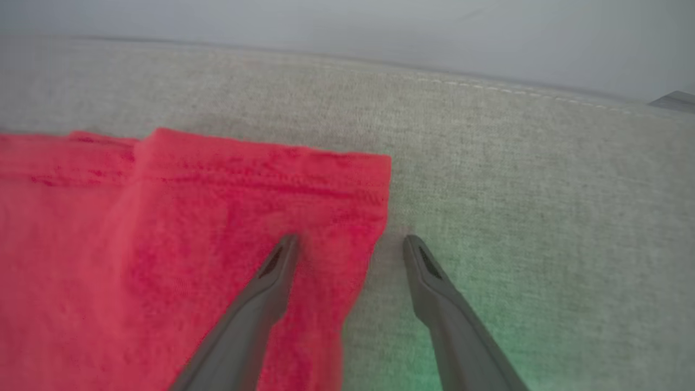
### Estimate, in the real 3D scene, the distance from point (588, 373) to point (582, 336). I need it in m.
0.015 meters

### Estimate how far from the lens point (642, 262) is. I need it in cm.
11.6 centimeters

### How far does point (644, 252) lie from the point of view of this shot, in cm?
11.7 centimeters

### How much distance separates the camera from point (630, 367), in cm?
10.5 centimeters

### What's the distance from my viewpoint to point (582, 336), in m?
0.107 meters

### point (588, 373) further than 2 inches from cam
yes

